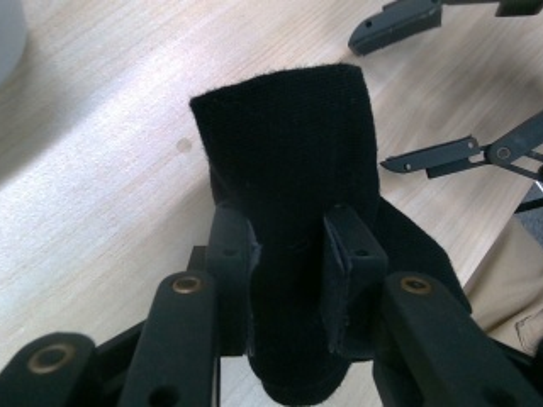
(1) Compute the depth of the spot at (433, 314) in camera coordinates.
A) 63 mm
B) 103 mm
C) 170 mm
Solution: A)
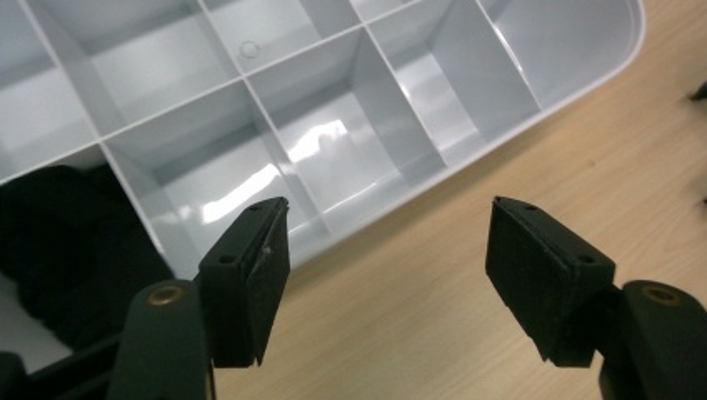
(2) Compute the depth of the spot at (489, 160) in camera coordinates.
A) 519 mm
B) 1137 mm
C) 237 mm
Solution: C)
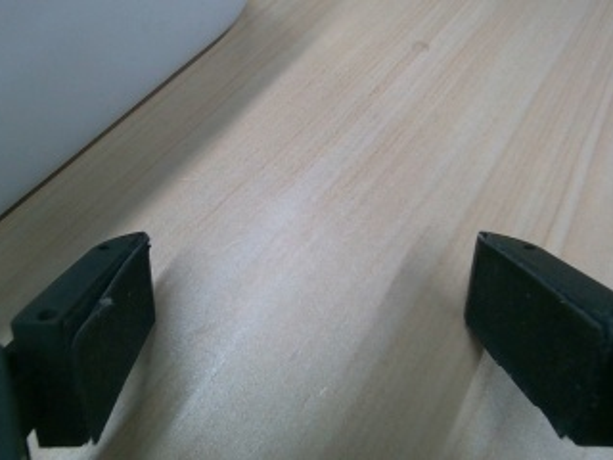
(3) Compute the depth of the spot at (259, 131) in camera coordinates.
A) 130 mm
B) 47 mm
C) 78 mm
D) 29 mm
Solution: A)
